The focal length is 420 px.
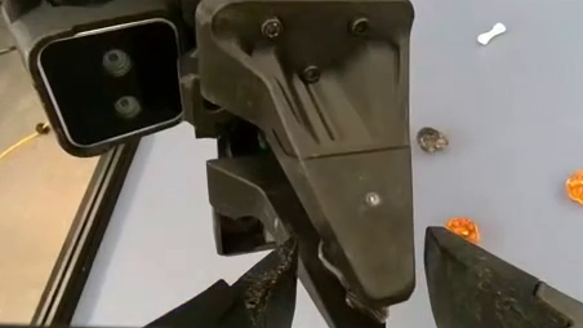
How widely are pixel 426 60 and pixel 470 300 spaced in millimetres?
347

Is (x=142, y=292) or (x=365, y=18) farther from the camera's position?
(x=142, y=292)

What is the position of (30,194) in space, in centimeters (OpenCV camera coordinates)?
(-123.3, 14.5, 202.2)

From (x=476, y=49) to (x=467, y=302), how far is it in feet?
1.133

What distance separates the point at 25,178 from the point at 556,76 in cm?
236.5

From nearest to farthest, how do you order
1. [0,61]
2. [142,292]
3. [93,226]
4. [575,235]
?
[575,235], [142,292], [93,226], [0,61]

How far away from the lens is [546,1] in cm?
36.5

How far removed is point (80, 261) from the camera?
0.426 metres

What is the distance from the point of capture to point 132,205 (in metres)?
0.458

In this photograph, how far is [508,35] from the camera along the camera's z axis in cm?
36.3

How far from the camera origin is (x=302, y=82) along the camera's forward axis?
0.373 ft

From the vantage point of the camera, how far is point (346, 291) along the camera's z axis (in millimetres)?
103

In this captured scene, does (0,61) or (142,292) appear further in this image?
(0,61)

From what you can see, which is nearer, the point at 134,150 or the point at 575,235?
the point at 575,235

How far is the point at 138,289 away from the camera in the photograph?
1.259 feet

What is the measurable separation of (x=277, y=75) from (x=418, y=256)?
22.1 cm

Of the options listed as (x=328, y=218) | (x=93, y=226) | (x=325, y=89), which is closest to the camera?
(x=328, y=218)

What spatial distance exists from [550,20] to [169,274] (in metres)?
0.405

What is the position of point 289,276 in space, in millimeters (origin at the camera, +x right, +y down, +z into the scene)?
(0, 23, 84)

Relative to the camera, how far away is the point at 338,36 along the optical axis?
4.52 inches

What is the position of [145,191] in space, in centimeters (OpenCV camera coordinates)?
(-15.8, 3.0, 46.1)

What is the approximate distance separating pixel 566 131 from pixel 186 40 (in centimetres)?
28.0

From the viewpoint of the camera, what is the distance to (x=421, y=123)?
0.352m
